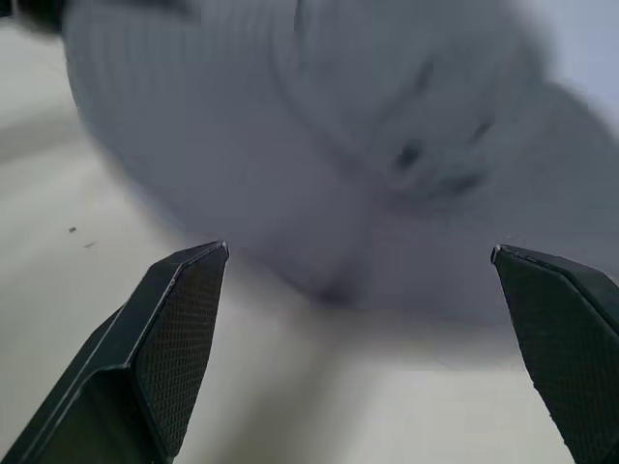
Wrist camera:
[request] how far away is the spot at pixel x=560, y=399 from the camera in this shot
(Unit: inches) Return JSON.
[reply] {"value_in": 2.9}
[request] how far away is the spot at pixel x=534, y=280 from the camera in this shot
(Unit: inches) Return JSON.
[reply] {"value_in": 3.3}
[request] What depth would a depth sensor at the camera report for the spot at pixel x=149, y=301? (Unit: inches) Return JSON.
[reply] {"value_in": 2.7}
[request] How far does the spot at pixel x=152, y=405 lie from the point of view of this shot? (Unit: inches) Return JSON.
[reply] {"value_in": 2.4}
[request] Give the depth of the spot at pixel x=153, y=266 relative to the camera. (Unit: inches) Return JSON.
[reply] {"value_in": 3.1}
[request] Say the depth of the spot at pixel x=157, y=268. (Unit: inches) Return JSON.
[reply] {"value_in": 3.0}
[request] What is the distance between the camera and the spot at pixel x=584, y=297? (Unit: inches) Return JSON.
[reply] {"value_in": 2.7}
